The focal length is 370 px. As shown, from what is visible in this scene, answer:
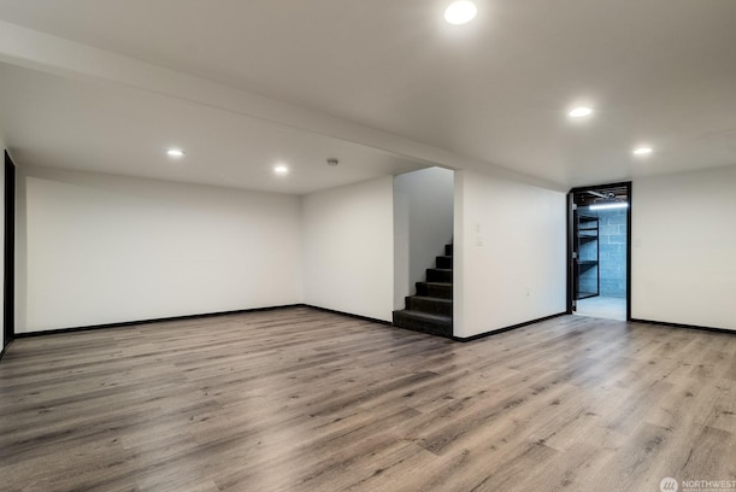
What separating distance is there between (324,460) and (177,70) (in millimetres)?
2497

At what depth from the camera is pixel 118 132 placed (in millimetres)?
3421

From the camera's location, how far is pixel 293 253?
23.8ft

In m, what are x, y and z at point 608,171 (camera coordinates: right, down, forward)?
(3.39, -1.04, 5.21)

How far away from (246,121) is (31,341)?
13.3ft

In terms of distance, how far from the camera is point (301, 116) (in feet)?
9.45

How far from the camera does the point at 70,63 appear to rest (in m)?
1.99

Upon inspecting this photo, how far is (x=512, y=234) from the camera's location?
5301 millimetres

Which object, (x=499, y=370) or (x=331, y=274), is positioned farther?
(x=331, y=274)

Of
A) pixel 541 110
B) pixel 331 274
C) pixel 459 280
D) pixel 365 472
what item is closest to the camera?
pixel 365 472

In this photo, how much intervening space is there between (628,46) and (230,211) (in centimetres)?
587

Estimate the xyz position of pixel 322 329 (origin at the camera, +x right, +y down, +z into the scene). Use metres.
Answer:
(-0.66, 1.21, 5.25)

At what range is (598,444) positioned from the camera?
2168 mm

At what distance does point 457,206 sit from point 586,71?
2.36m

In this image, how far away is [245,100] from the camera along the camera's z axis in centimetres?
260

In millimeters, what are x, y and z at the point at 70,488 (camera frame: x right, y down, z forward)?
(-1442, 1177, 1744)

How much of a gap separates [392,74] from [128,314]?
5269mm

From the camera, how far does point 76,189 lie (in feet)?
16.6

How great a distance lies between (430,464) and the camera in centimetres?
196

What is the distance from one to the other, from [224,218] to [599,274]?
8853mm

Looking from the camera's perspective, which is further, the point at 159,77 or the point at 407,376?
the point at 407,376

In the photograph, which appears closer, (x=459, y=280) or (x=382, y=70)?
(x=382, y=70)

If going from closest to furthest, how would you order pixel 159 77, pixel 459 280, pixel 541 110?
pixel 159 77 → pixel 541 110 → pixel 459 280
